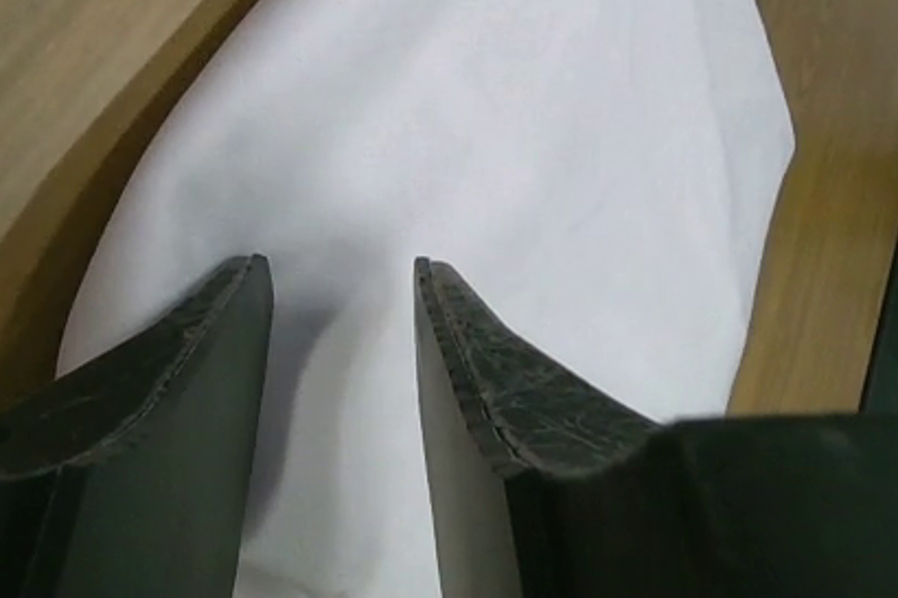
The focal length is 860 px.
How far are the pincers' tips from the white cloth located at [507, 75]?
8.4 centimeters
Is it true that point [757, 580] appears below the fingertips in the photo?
yes
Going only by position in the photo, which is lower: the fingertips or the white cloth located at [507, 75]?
the fingertips
